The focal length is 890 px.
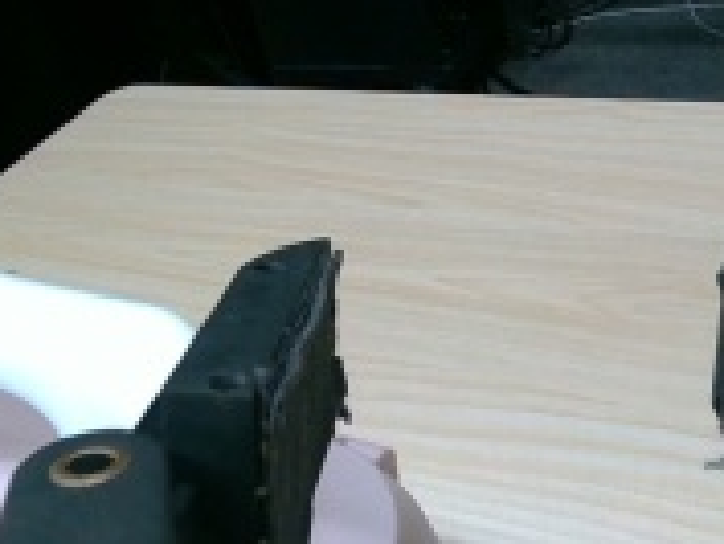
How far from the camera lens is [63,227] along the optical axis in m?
0.573

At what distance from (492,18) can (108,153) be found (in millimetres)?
1228

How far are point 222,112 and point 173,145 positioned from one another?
0.142ft

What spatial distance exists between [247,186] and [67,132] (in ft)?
0.682

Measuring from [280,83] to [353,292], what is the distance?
4.523 ft

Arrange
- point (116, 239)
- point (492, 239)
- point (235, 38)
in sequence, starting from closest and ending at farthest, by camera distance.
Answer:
1. point (492, 239)
2. point (116, 239)
3. point (235, 38)

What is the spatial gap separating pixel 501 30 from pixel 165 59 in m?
0.661

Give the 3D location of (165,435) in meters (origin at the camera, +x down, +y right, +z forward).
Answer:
(0.013, -0.015, 0.072)

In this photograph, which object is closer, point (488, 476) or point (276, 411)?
point (276, 411)

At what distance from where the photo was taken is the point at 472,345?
389mm

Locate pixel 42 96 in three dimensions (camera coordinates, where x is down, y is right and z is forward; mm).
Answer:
(-248, -443, 1291)

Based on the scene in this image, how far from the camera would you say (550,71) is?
5.858ft

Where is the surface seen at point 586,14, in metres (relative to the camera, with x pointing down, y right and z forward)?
(-0.578, 0.505, 1.939)

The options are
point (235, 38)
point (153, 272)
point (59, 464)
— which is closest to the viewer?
point (59, 464)

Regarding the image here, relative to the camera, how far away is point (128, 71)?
1.418m

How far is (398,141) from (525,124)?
0.078 meters

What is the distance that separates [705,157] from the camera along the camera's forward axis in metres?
0.443

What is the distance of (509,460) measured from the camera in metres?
0.336

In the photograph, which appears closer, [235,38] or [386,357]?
[386,357]

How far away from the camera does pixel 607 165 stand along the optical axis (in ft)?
1.512

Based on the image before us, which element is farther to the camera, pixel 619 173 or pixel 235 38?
pixel 235 38

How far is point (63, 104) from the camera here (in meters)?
1.325

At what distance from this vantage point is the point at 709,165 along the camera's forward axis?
0.436 metres
